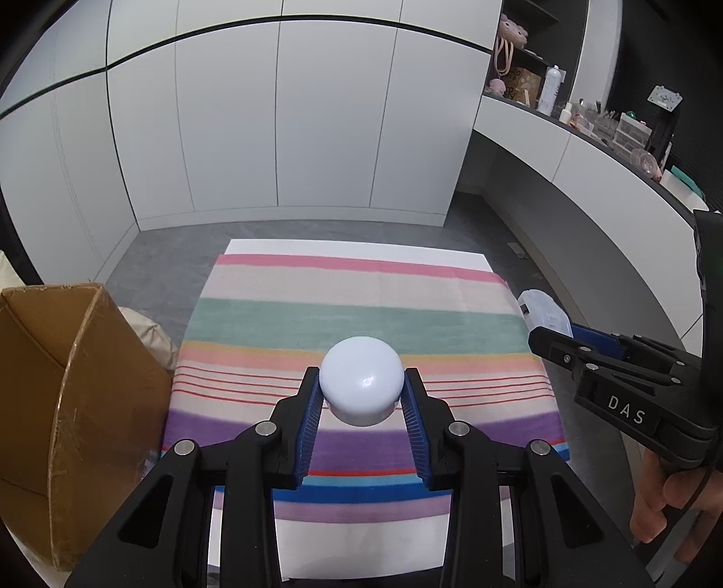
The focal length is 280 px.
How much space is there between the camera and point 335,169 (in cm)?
118.2

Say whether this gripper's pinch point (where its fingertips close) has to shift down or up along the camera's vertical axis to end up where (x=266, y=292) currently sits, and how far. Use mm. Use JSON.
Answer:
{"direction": "up", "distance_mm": 55}

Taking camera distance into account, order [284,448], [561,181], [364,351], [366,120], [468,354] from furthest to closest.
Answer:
[366,120], [561,181], [468,354], [364,351], [284,448]

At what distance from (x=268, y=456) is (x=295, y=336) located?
0.319m

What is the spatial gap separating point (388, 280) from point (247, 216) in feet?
3.700

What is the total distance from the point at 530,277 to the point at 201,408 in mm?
1543

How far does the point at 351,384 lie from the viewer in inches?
4.07

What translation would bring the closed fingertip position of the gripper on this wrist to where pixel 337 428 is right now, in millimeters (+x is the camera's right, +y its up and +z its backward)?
(-25, -108, -170)

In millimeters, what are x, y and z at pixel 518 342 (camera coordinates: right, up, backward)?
(274, -62, -415)

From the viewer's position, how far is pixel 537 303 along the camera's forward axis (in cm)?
17.8

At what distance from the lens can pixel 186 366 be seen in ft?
1.044

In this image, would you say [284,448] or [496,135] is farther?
[496,135]

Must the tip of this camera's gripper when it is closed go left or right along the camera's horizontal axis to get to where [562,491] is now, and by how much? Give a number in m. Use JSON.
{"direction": "right", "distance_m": 0.053}

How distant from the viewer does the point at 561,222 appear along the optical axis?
115.2 cm

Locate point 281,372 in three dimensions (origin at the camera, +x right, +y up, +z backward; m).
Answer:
(-0.100, -0.086, -0.339)

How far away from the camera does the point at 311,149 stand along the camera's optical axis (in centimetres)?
109.0

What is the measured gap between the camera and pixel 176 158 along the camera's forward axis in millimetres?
980

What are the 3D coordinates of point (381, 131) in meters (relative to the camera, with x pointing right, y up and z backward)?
(0.098, 0.774, -1.053)

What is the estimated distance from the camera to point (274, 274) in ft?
1.487

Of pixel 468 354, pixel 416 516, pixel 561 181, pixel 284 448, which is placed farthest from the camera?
pixel 561 181

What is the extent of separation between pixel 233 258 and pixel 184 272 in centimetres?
80.1

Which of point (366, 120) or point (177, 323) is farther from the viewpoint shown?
point (366, 120)

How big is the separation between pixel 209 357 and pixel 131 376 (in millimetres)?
131

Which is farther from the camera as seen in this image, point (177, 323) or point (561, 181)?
point (177, 323)

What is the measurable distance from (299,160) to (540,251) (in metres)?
1.399

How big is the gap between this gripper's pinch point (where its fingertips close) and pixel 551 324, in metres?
0.148

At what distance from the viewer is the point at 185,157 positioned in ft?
3.245
